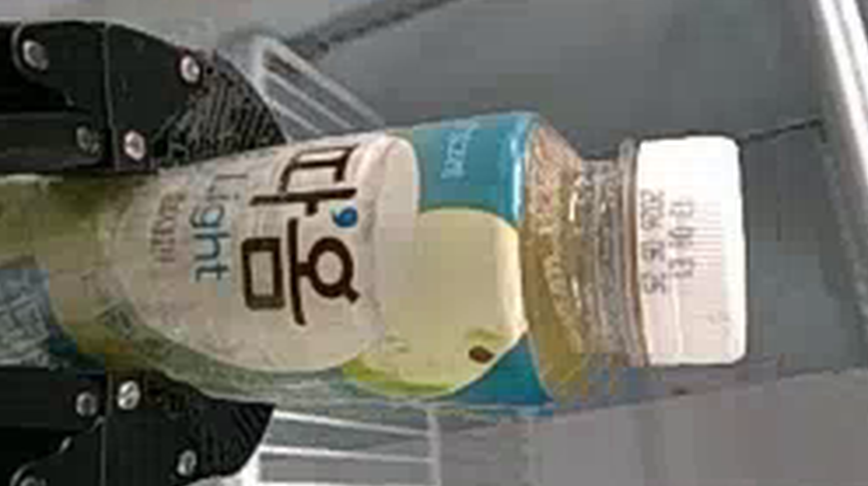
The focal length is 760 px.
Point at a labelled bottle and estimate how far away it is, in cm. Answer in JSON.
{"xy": [442, 263], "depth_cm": 12.0}
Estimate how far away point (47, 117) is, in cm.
11.7
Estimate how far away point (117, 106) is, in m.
0.130
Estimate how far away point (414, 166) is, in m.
0.128
